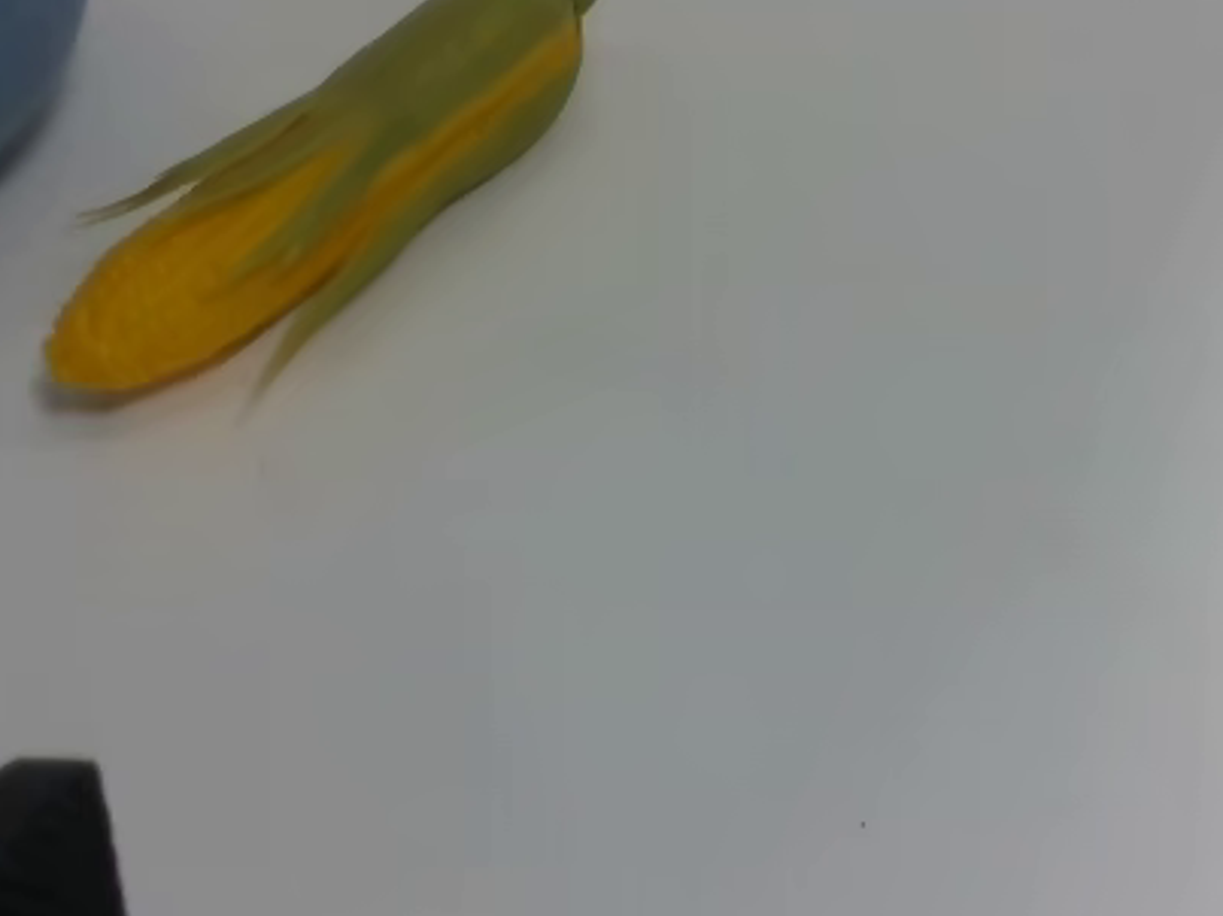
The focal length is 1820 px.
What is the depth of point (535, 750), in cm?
40.0
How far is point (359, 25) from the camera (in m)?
0.562
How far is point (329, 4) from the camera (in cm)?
56.9
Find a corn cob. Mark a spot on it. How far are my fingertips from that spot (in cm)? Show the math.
Where the fingertips would meet: at (917, 910), depth ≈ 12.0 cm
Corn cob: at (311, 201), depth ≈ 46.6 cm
Forward = object depth − fingertip depth = 46.6 − 12.0 = 34.6 cm
Right of the fingertips ≈ -14.0 cm
Down from the fingertips ≈ -9.2 cm
Straight-line distance = √(forward² + right² + down²) = √(34.6² + (-14.0)² + (-9.2)²) = 38.4 cm
